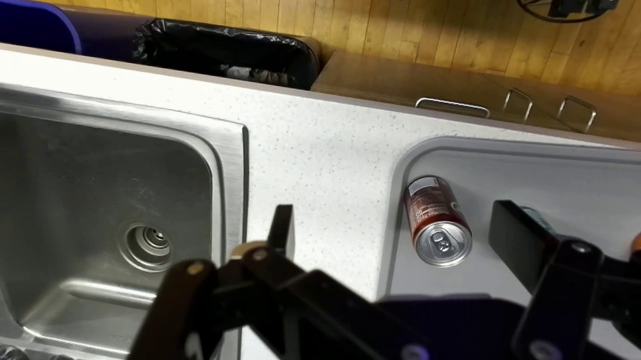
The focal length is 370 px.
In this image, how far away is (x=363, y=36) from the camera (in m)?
1.180

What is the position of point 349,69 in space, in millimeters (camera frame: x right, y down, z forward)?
(61, -249, 856)

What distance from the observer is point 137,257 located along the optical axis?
2.389 feet

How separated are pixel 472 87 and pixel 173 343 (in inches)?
35.39

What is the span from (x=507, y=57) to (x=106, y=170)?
1.152m

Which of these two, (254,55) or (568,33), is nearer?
(254,55)

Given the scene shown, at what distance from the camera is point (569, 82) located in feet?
3.851

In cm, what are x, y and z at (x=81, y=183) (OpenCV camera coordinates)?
(-43.0, 1.3, 65.0)

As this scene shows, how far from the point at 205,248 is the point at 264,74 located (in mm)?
392

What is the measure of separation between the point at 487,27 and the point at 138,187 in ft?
3.527

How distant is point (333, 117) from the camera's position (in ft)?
1.387

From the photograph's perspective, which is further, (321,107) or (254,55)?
(254,55)

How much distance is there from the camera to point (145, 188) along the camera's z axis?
0.644m

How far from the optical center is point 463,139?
400 millimetres

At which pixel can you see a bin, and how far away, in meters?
[200, 42], 0.758 meters

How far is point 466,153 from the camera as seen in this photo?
1.383 ft

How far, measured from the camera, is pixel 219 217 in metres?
0.498
